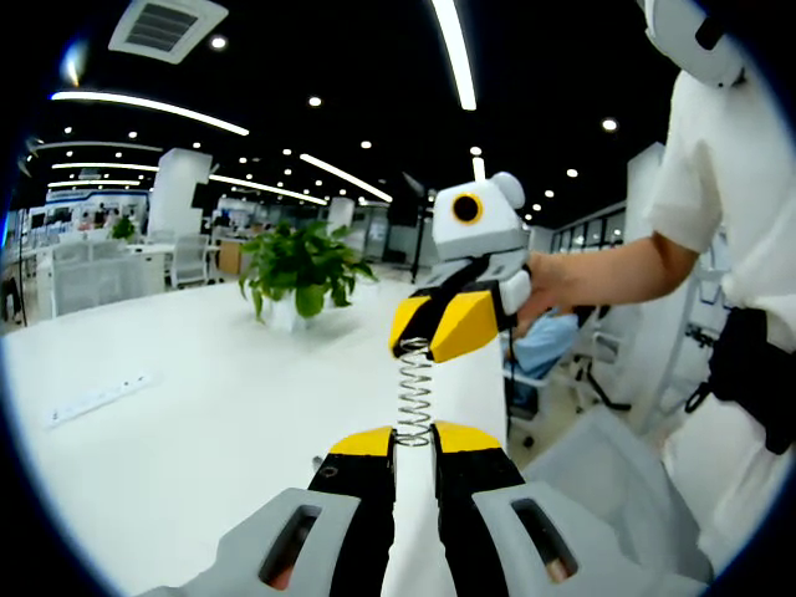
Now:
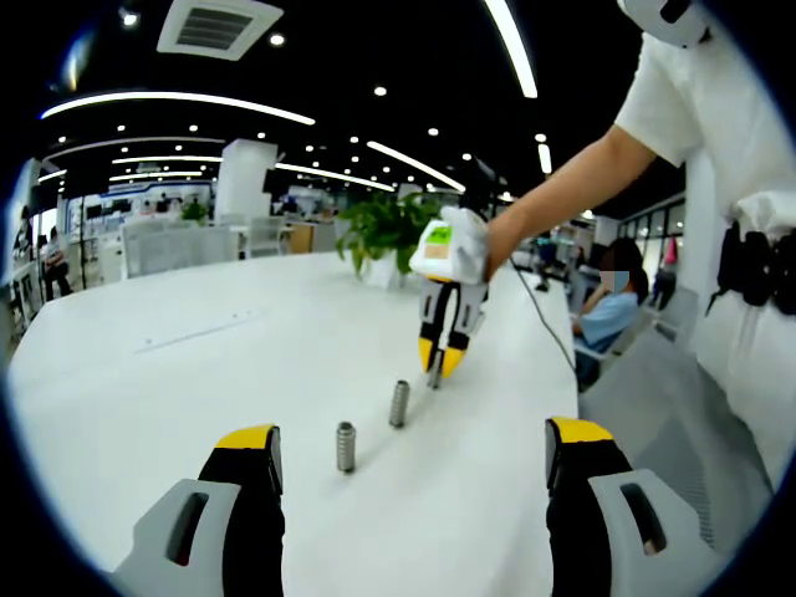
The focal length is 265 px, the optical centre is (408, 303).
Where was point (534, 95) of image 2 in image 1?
[472, 107]
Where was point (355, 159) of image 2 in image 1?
[287, 172]
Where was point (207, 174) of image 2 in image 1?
[144, 184]
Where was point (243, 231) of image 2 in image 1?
[170, 251]
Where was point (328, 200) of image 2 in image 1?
[262, 214]
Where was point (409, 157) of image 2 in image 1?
[342, 170]
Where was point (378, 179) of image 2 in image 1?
[311, 193]
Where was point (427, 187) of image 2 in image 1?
[359, 200]
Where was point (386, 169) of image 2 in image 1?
[318, 183]
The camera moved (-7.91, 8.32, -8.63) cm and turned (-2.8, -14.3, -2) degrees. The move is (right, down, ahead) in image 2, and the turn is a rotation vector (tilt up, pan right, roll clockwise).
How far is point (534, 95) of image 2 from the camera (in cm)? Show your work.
Match in image 1: (472, 107)
Lens distortion: too large to triangulate
Depth ≈ 179.8 cm
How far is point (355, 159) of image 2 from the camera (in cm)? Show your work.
Match in image 1: (287, 172)
Lens distortion: too large to triangulate
Depth ≈ 533.2 cm
